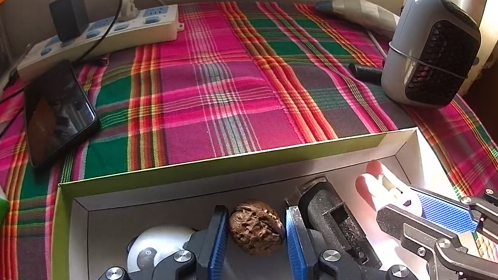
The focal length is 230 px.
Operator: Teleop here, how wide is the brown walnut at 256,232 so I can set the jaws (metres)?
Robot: It's about 0.026m across.
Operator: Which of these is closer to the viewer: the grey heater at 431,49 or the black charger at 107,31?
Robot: I'd say the grey heater.
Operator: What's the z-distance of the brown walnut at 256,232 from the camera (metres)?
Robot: 0.105m or so.
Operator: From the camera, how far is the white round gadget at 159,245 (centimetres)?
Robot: The camera is 9.2cm from the white round gadget at 159,245.
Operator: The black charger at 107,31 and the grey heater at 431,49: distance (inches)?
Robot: Close to 13.7in.
